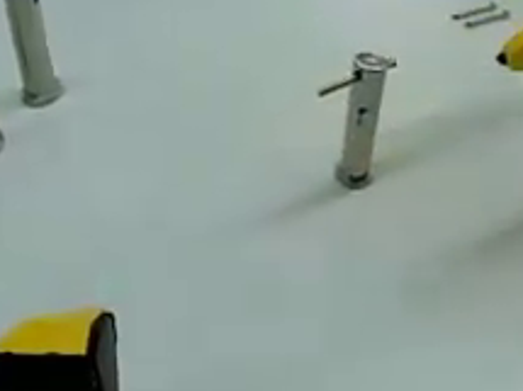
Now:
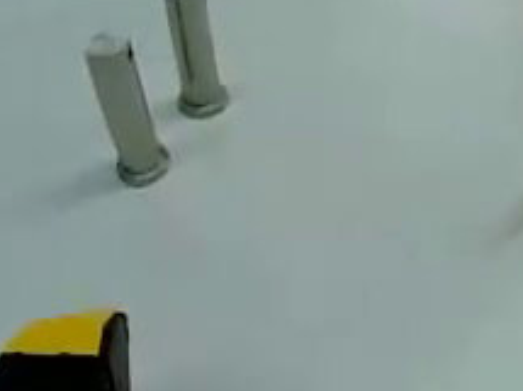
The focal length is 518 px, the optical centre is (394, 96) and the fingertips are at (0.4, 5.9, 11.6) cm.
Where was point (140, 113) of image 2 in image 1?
out of view
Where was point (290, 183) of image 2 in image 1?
[91, 165]
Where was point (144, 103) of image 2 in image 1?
out of view
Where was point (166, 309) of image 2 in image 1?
out of view
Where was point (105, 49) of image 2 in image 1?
out of view
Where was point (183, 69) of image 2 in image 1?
[21, 62]
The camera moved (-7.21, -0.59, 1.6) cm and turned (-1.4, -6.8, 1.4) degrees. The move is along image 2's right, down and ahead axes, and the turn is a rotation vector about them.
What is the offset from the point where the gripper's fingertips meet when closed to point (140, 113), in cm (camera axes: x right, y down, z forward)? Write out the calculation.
Same point in image 1: out of view, so can't triangulate
Depth ≈ 19.1 cm
Right of the camera ≈ -10.2 cm
Down from the camera ≈ 0.7 cm
Offset = (right, down, depth) − fingertips = (-10.2, 0.7, 19.1) − (0.4, 5.9, 11.6) = (-10.6, -5.2, 7.5) cm
Is that point where the fingertips would close? no
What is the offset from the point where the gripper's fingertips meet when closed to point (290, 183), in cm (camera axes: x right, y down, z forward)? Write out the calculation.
Same point in image 1: (91, 165)
Lens distortion: too large to triangulate
Depth ≈ 21.2 cm
Right of the camera = (x − centre x) × depth ÷ focal length = (290 − 394) × 21.2 ÷ 518 = -4.3 cm
Down from the camera = (y − centre y) × depth ÷ focal length = (183 − 96) × 21.2 ÷ 518 = 3.6 cm
Offset = (right, down, depth) − fingertips = (-4.3, 3.6, 21.2) − (0.4, 5.9, 11.6) = (-4.7, -2.3, 9.6) cm
Is that point where the fingertips would close? no
